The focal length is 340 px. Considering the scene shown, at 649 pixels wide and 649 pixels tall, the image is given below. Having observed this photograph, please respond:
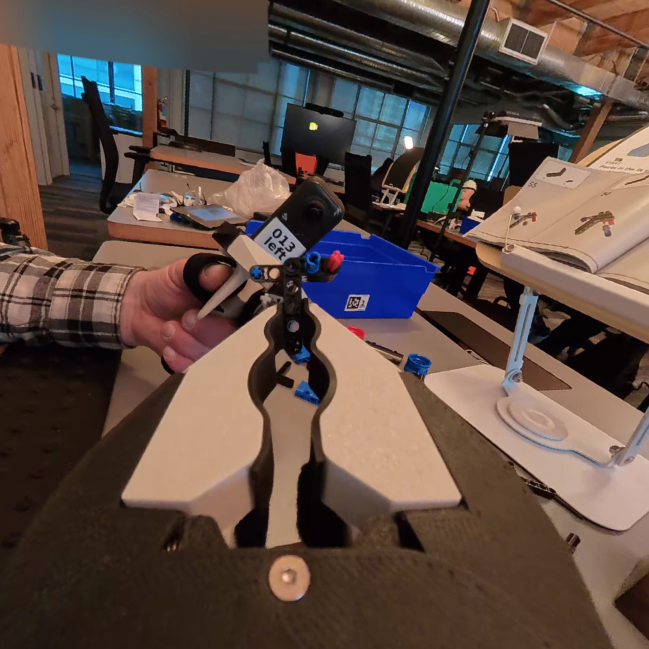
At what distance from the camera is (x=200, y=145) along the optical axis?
13.350 feet

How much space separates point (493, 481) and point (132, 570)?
0.07m

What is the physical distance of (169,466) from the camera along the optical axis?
0.213ft

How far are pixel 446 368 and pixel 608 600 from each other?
0.29m

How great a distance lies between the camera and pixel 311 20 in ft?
15.65

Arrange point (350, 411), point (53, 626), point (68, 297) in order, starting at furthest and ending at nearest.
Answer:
point (68, 297)
point (350, 411)
point (53, 626)

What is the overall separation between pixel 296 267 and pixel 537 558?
0.361 ft

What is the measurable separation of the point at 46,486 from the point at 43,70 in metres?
6.07

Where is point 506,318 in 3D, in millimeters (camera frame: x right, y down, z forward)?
(1166, -26, 2368)

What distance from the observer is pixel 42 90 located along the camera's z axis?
163.05 inches

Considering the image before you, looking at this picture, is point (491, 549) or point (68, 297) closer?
point (491, 549)

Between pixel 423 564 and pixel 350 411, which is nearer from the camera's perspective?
pixel 423 564

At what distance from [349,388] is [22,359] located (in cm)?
34.5

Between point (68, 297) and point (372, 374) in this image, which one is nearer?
point (372, 374)

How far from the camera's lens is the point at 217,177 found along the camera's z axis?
185.3 cm

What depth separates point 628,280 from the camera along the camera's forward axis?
0.31 m

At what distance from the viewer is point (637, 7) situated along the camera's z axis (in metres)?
4.46

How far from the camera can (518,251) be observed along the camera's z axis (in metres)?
0.39

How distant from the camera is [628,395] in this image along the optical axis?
2.02 m

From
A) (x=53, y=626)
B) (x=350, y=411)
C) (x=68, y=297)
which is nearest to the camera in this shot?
(x=53, y=626)

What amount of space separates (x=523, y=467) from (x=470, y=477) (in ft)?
1.12

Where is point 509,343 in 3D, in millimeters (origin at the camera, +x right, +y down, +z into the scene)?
(326, 39, 651)

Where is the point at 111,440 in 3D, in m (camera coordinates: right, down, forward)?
(-0.046, 0.025, 0.069)
